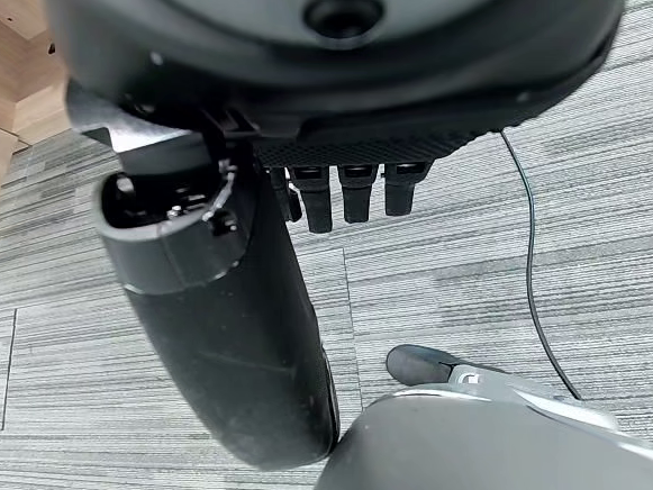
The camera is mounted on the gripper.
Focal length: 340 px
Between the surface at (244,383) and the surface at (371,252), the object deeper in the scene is the surface at (371,252).
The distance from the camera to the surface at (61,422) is 759mm.
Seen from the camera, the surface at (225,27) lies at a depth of 42mm.
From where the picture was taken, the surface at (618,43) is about 583mm away.
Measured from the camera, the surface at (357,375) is 585mm away.
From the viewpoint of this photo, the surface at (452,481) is 91mm away.
